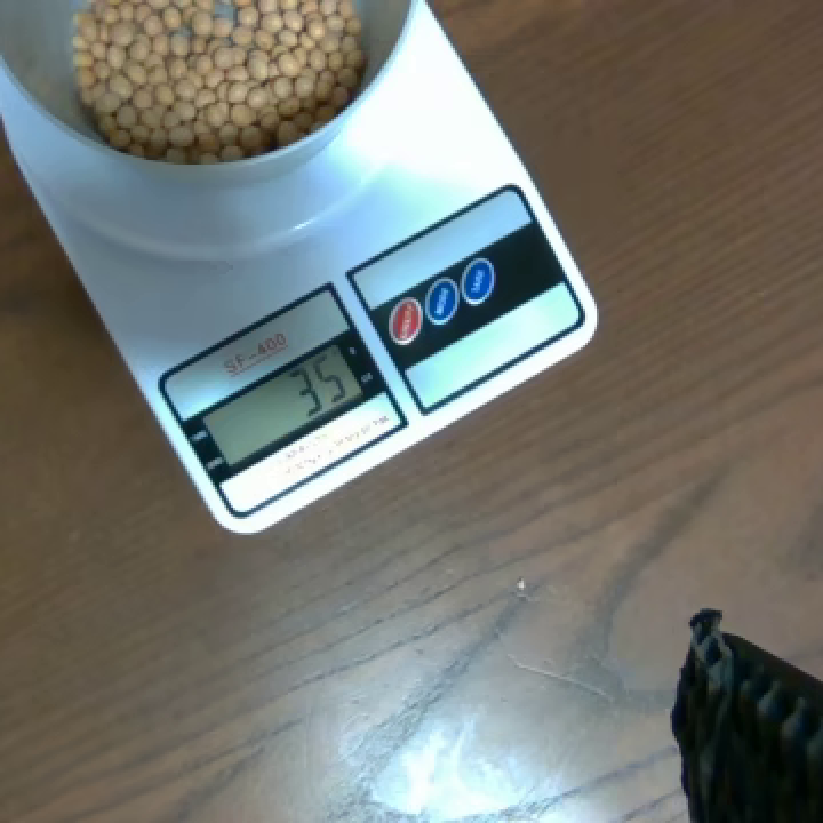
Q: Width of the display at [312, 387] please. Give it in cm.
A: 1.8 centimetres.
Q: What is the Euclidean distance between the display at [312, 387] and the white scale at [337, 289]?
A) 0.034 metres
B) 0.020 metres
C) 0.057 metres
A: A
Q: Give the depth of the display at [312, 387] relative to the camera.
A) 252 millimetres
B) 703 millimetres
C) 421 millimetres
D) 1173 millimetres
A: A
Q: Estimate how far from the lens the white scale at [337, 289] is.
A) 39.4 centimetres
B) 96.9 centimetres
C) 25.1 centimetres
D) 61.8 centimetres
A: C
